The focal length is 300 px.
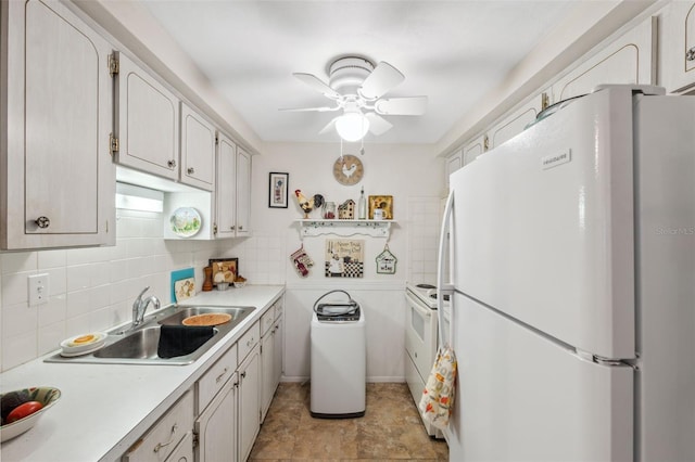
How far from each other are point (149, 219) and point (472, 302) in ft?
6.33

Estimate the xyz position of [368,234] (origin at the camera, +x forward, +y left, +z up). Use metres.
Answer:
(2.96, -0.21, -0.04)

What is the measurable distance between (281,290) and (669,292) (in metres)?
2.55

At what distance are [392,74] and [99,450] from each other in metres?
1.53

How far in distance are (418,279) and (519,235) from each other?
2241 millimetres

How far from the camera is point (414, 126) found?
8.18 ft

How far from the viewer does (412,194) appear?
118 inches

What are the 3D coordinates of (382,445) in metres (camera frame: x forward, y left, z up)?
(2.04, -0.24, -1.46)

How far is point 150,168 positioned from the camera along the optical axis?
4.48 ft

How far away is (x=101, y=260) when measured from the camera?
1.50 meters

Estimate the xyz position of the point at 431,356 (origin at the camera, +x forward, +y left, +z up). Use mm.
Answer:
(2082, -587, -875)

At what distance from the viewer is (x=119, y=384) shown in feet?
3.31

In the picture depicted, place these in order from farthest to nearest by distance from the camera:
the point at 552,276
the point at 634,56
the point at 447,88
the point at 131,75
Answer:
the point at 447,88 > the point at 131,75 > the point at 634,56 > the point at 552,276

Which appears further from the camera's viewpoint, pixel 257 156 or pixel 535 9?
pixel 257 156

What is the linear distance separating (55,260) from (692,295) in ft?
6.55

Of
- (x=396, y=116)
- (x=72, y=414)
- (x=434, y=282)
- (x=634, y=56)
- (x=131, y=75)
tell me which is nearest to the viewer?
(x=72, y=414)

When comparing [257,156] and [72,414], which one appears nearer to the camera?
[72,414]

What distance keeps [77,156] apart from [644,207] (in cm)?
154

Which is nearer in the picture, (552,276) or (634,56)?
(552,276)

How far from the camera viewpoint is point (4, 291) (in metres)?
1.06

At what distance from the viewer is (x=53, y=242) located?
0.92 metres

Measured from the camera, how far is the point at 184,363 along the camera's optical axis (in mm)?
1158

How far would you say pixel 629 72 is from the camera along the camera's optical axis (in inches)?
41.0
